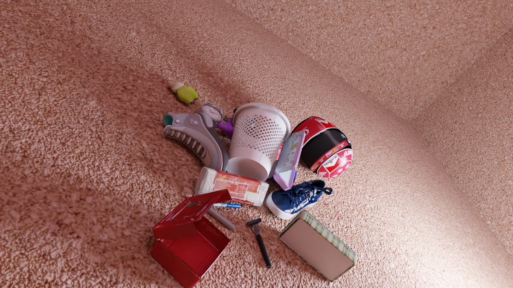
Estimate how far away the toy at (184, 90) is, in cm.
132.4
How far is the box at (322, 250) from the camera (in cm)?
105.1
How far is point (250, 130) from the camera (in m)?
1.342
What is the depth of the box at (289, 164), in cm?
120.5
